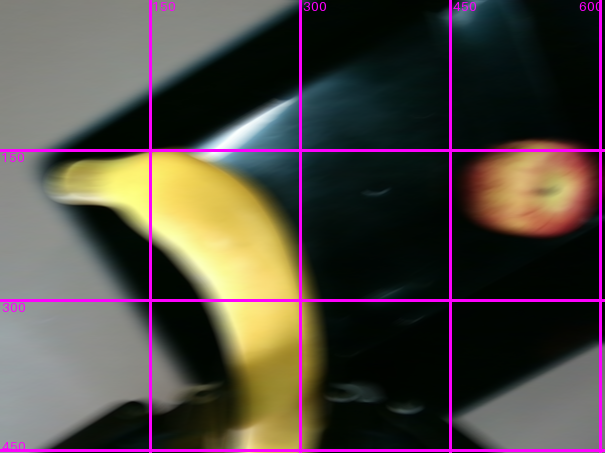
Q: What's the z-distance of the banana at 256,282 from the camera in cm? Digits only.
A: 13.4
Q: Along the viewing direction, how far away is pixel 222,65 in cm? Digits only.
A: 18.5
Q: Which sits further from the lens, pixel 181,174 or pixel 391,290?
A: pixel 391,290
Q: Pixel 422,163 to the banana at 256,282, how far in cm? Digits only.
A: 19.9
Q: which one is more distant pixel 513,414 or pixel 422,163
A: pixel 513,414
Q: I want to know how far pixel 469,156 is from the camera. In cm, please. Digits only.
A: 28.6
